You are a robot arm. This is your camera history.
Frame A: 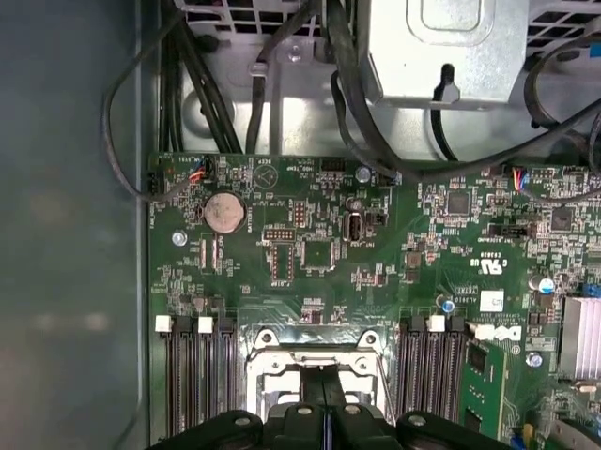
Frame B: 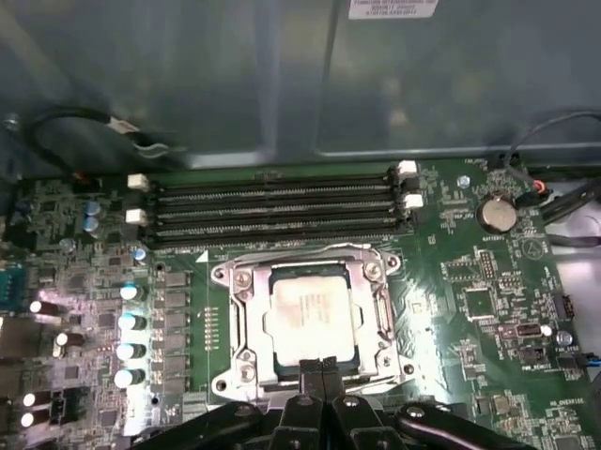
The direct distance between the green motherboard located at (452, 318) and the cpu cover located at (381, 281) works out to 44 mm.
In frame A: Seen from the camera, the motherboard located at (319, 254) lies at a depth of 197 mm.
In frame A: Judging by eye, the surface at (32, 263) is 108 mm from the camera.
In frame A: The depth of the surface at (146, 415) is 198 mm.
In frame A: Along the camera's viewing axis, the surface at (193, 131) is 206 mm out.
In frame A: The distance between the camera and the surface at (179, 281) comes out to 196 mm.
